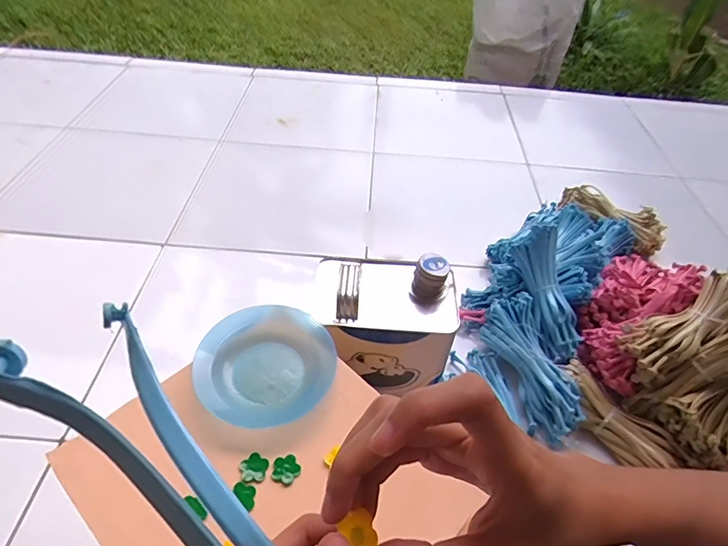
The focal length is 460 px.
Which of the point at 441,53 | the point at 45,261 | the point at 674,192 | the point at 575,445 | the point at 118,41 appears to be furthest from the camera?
the point at 441,53

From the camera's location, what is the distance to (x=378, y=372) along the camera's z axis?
0.562 m

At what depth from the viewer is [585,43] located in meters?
2.089

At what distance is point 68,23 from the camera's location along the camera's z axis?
1.988m

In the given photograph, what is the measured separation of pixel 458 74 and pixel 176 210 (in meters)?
1.605

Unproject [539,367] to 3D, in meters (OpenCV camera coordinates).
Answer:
(0.254, 0.138, 0.673)

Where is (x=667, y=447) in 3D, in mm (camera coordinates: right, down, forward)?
(405, 233, 619)

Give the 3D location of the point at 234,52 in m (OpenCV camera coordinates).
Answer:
(-0.564, -0.960, 2.021)

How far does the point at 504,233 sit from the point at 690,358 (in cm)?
75.0

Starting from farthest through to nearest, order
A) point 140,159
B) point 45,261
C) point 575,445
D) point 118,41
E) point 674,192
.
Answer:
point 118,41 > point 674,192 > point 140,159 > point 45,261 > point 575,445

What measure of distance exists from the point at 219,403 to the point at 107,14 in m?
2.352

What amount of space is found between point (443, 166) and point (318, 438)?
919 mm

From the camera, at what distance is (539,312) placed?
0.716 metres

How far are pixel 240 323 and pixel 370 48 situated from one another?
2021mm

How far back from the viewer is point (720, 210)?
120.0 cm

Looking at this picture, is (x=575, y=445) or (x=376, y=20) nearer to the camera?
(x=575, y=445)

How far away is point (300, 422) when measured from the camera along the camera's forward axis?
0.420 m

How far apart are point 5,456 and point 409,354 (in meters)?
0.589

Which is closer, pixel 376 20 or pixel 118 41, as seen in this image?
pixel 118 41

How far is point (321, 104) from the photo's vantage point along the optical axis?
4.783ft

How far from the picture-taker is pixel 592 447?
65.2 cm

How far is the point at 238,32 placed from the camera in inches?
84.38

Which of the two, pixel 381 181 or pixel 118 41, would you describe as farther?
pixel 118 41
